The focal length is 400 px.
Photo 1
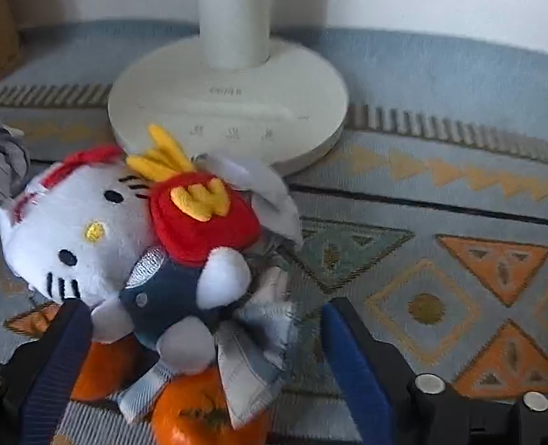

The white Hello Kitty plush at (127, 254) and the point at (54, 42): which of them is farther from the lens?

the point at (54, 42)

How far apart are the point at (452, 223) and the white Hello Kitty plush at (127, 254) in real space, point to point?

roughly 17.7cm

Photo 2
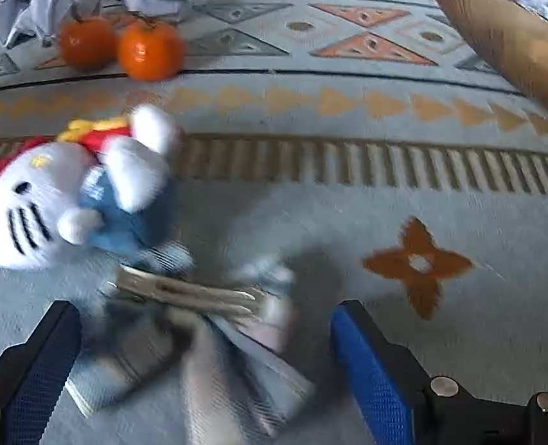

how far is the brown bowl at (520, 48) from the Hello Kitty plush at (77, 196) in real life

roughly 21.5cm

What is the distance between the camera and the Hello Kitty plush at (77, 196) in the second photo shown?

roughly 11.9cm

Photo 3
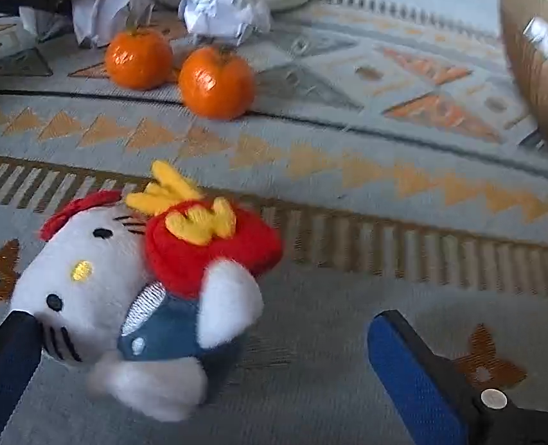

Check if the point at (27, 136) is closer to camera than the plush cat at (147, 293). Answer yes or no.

no

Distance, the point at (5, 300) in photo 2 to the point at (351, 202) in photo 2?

roughly 15.0cm

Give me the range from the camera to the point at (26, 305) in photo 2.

roughly 13.2cm

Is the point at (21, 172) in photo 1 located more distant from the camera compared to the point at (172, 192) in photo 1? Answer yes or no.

yes

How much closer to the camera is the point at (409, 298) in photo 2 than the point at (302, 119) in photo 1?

9.5cm

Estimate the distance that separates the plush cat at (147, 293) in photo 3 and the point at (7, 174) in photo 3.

roughly 12.9cm

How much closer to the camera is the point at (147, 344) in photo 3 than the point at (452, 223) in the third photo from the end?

11.4cm

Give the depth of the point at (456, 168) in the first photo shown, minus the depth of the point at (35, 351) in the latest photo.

14.9cm

